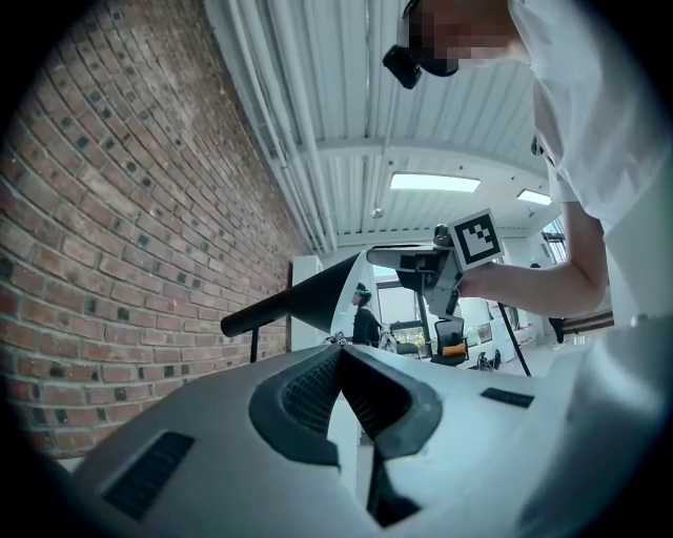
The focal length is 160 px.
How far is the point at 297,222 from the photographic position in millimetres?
2170

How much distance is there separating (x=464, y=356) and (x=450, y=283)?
8.600 feet

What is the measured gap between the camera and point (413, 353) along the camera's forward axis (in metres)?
2.16

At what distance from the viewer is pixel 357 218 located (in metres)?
2.77

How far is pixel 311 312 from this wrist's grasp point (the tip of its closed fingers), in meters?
0.12

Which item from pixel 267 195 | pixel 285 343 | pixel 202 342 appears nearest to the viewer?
pixel 202 342

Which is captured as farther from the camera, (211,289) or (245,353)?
(245,353)

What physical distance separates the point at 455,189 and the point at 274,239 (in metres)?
2.15

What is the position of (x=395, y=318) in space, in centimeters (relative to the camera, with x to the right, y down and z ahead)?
(113.9, 103.4, 293.4)

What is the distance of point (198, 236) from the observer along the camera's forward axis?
565mm

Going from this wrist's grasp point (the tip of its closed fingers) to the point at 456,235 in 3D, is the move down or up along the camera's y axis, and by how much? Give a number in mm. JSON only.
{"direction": "up", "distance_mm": 92}

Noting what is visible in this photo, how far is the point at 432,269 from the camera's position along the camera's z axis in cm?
21.1

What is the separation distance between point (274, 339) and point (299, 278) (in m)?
0.66

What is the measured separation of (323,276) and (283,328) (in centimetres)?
140.8

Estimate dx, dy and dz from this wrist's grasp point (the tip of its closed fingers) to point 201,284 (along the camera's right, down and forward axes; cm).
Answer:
(-60.9, 2.6, 46.3)

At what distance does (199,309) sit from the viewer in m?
0.54

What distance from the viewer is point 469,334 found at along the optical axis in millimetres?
2638

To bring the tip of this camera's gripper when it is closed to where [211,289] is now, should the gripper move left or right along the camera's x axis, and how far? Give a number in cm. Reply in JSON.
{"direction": "left", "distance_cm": 60.5}

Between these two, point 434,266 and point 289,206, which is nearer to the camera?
point 434,266

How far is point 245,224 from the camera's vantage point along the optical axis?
946 mm

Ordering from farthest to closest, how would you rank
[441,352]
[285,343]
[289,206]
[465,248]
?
[441,352]
[289,206]
[285,343]
[465,248]

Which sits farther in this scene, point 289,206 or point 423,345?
point 423,345

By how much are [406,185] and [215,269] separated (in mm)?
1891

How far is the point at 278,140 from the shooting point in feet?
3.46

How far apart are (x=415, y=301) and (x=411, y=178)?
94.26 inches

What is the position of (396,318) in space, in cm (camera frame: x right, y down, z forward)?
(116.1, 103.5, 293.4)

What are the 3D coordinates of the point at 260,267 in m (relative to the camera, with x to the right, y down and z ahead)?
(-0.581, 0.008, 1.121)
